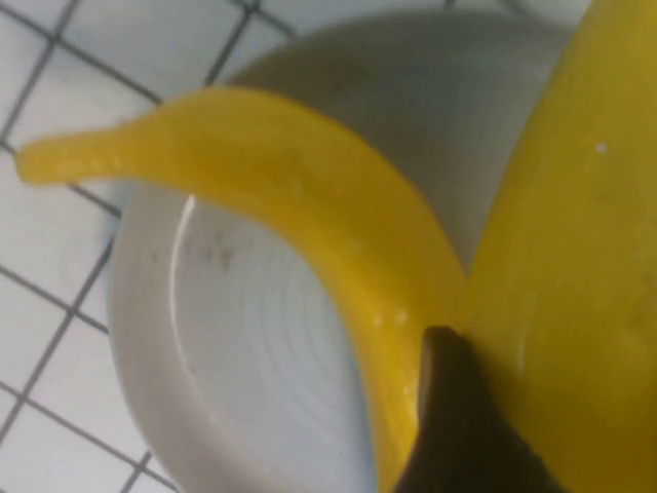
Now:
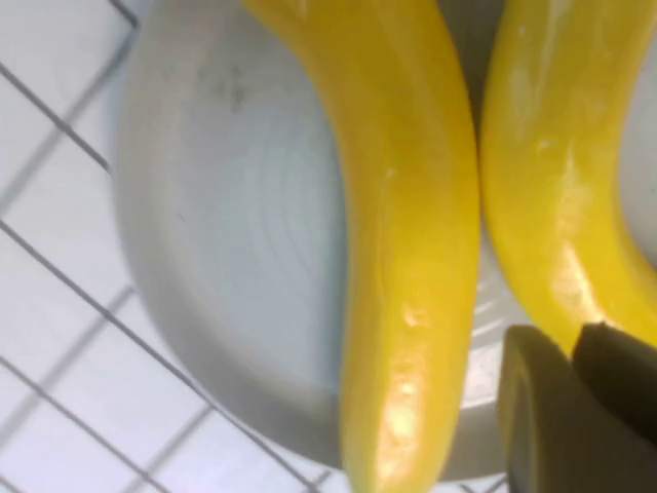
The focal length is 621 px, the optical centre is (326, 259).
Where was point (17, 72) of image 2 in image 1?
[24, 271]
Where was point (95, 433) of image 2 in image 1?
out of view
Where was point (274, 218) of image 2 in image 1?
[282, 361]
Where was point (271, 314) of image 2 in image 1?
[297, 452]
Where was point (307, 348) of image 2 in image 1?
[339, 480]
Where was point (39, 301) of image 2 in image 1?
[81, 470]
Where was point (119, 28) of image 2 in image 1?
[106, 216]
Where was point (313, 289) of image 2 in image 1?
[333, 422]
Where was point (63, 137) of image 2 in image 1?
[73, 319]
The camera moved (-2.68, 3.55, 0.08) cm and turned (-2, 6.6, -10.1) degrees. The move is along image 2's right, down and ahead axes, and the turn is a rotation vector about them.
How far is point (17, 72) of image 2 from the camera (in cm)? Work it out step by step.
Same point in image 1: (24, 271)
Lens distortion: small
Without the rotation = (24, 271) rotated by (2, -6.6, 10.1) degrees = (-66, 186)
Shift in y = 186 - 72 = 114 px
Pixels from centre = 186 - 259 = -73 px
Depth = (focal length × move down - pixels from centre × move ahead) / shift = (621 × 3.55 - (-73) × 0.08) / 114 = (2204.55 - (-5.84)) / 114 = 2210.39 / 114 = 19.4 cm
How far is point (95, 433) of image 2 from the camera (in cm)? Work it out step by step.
Same point in image 1: out of view, so can't triangulate
Depth by eye ≈ 23.0 cm
